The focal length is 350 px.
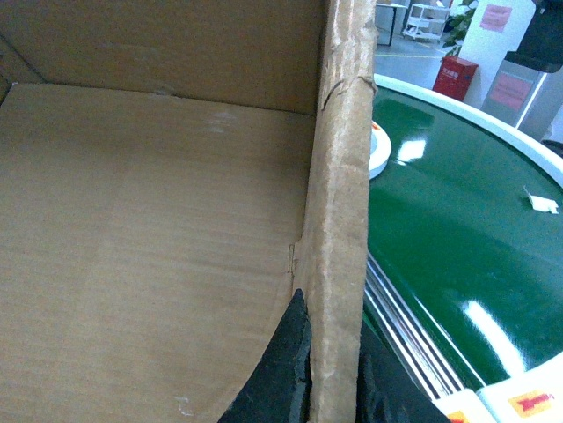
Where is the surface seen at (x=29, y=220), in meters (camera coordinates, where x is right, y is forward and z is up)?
(-0.197, 0.275, -0.001)

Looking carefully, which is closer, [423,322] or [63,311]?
[63,311]

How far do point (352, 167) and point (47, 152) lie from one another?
1.006ft

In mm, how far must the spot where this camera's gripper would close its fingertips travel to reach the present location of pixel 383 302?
510

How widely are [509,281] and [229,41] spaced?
0.663 m

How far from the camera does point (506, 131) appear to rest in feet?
4.019

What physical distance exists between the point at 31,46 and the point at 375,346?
34.4cm

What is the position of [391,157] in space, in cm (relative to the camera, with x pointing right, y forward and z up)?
(30.8, 101.4, 17.8)

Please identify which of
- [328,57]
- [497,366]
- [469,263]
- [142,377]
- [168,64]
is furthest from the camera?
[469,263]

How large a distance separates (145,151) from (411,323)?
458mm

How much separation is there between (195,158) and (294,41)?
12.3 cm

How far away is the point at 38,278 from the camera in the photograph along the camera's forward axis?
255 millimetres

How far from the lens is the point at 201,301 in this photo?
0.249 m

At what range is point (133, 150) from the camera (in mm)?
299

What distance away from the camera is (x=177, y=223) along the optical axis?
27.4cm

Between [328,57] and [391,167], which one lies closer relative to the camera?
[328,57]

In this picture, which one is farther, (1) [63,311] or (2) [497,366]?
(2) [497,366]

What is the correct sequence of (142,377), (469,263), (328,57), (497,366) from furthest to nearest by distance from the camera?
(469,263), (497,366), (142,377), (328,57)

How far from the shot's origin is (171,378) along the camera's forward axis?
228mm

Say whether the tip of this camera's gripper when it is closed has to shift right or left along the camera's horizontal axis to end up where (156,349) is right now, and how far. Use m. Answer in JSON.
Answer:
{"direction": "left", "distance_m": 0.094}

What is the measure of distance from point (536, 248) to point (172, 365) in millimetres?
805

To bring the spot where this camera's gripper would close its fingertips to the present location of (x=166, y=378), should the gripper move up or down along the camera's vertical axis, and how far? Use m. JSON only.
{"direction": "down", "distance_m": 0.080}

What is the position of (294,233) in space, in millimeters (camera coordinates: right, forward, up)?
(7, 270, -11)

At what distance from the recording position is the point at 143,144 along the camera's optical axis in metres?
0.301

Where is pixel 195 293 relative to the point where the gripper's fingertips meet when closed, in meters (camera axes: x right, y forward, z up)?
(-0.072, 0.151, -0.029)

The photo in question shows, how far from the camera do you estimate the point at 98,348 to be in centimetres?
23.6

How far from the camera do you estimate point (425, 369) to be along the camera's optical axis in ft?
1.607
